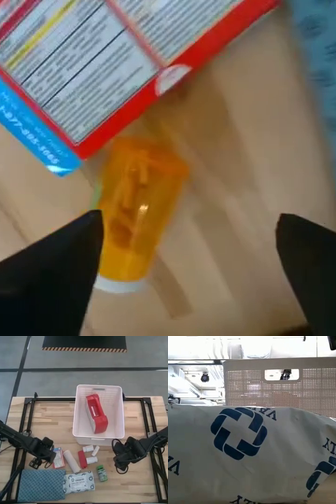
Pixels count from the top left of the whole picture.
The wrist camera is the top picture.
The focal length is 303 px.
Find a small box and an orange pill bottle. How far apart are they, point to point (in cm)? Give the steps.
Small box: pixel (102, 64), depth: about 13.1 cm
Orange pill bottle: pixel (131, 224), depth: about 14.7 cm
Gap in the image plane: about 7.3 cm
Depth gap = 14.7 - 13.1 = 1.6 cm
Total distance = sqrt(gap in the image plane^2 + depth gap^2) = sqrt(7.3^2 + 1.6^2) = 7.5 cm
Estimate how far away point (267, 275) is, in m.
0.195
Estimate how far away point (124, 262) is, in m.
0.150
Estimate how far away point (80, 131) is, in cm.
14.0
